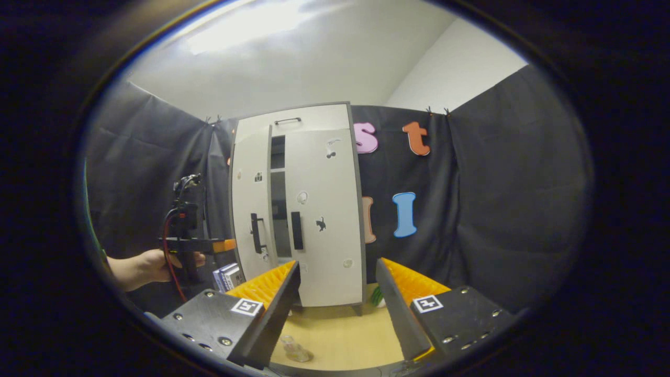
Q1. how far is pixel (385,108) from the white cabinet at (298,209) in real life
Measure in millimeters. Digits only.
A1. 1026

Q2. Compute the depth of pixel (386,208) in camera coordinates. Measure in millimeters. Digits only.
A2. 969

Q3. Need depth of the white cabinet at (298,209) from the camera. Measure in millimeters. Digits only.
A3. 556

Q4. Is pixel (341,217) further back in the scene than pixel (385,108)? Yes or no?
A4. No

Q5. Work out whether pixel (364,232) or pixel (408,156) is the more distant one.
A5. pixel (408,156)

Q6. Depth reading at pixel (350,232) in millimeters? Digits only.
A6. 550

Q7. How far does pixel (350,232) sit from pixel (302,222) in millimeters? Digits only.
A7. 169

